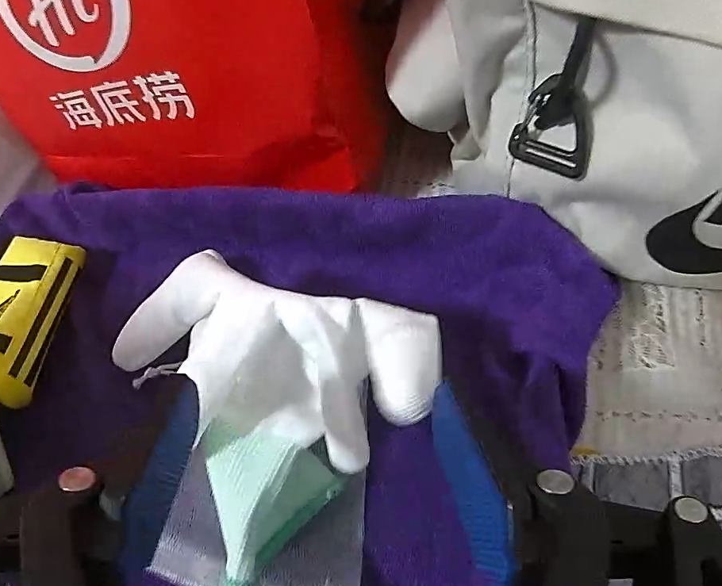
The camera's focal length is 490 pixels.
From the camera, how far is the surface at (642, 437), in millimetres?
174mm
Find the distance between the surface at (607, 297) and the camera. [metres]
0.171m
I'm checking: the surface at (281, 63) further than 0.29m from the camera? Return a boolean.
false
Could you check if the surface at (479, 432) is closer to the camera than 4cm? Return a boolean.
false
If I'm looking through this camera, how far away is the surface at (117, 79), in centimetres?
19.4cm
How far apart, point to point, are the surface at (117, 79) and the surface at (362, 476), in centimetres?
20.7cm
